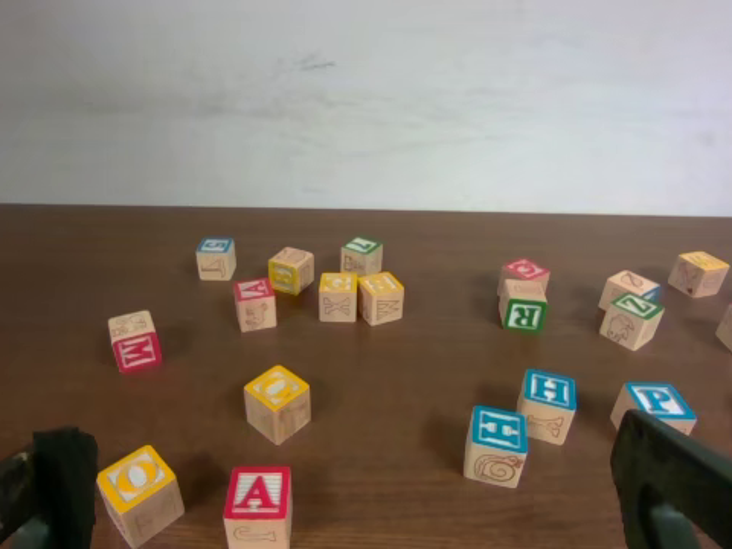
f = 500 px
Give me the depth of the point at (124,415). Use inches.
12.6 in
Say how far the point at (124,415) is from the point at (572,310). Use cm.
37.4 cm
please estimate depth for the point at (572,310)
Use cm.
45.0 cm
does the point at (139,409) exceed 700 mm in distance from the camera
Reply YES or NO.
NO
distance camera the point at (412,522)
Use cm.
26.6 cm
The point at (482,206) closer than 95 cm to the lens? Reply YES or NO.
YES
